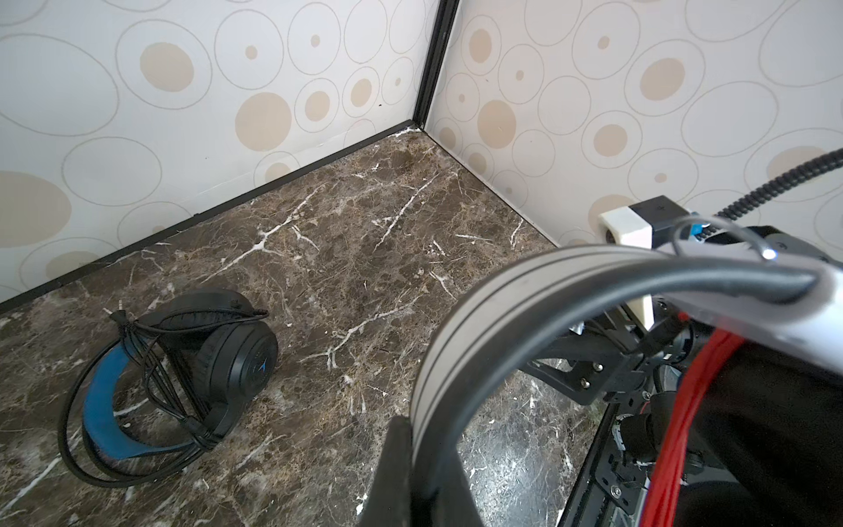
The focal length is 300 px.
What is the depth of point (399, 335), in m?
0.494
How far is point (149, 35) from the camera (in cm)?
34.9
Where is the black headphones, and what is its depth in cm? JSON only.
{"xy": [209, 333], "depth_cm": 35.8}
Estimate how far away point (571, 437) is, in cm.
47.7
